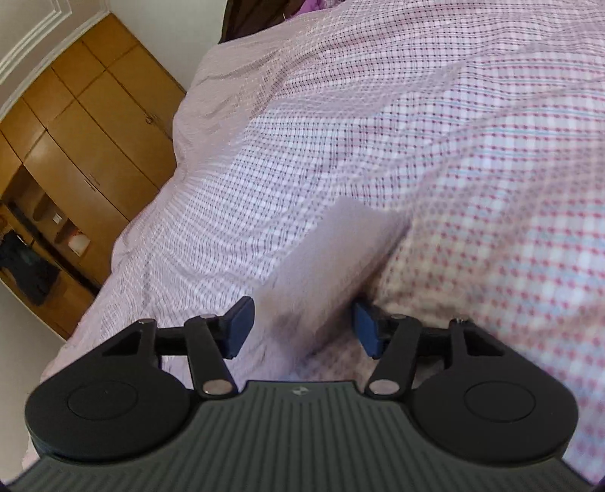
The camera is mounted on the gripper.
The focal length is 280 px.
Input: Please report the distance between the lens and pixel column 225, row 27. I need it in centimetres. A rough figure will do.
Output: Roughly 134 centimetres from the viewpoint.
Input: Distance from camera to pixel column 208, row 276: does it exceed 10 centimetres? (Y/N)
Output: Y
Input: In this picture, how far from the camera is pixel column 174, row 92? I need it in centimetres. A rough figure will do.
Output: About 269 centimetres.
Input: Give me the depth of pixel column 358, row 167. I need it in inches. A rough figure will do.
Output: It's 9 inches away.
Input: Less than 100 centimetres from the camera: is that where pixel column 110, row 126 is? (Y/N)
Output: N
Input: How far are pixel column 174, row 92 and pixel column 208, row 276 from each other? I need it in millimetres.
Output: That's roughly 3258 millimetres.
